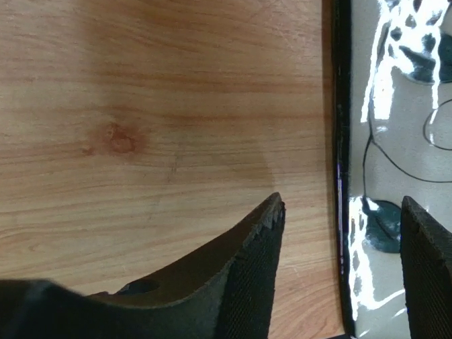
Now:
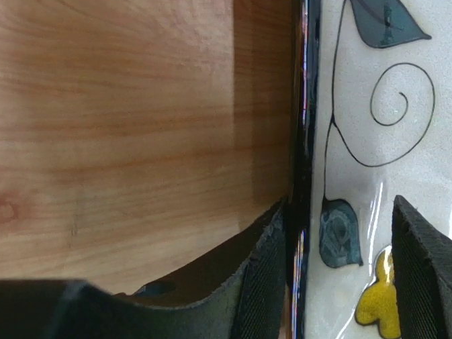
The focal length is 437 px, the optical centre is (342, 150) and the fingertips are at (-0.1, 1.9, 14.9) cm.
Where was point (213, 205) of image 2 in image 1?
[290, 163]
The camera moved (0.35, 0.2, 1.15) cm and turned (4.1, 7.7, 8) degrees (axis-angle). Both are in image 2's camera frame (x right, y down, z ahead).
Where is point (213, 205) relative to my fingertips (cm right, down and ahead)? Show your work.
Same point in image 1: (290, 163)
Lens distortion: small
With the camera's turn undone = (290, 163) rotated by (-4.1, -7.7, -8) degrees = (233, 207)
Disparity in x = 233 - 213 = 20 px
Pixels from centre = 233 - 342 = -109 px
Depth = (focal length * move right - pixels from centre * move ahead) / disparity = (437 * 0.35 - (-109) * 1.15) / 20 = (152.95 - (-125.35)) / 20 = 278.3 / 20 = 13.9 cm
Right of the camera = (x - centre x) * depth / focal length = (213 - 342) * 13.9 / 437 = -4.1 cm
Down from the camera = (y - centre y) * depth / focal length = (205 - 150) * 13.9 / 437 = 1.7 cm
From the fingertips = (right, down, depth) - fingertips = (-4.1, 1.7, 13.9) - (-0.1, 1.9, 14.9) = (-4.0, -0.2, -1.0) cm
Between the fingers? maybe
